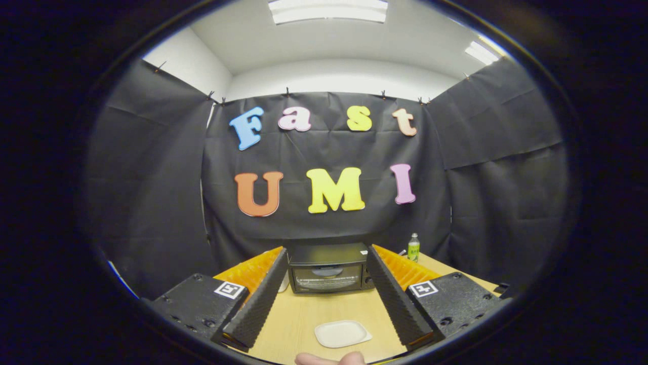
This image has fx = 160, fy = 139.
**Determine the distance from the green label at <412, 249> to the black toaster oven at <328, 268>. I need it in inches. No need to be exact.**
Roughly 18 inches.

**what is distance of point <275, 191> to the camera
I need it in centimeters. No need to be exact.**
Roughly 95 centimeters.

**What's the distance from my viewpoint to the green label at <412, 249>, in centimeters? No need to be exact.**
Roughly 69 centimeters.

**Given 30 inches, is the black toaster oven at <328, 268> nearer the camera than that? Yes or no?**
Yes.

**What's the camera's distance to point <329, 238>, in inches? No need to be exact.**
Roughly 37 inches.

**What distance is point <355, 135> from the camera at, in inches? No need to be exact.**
Roughly 43 inches.

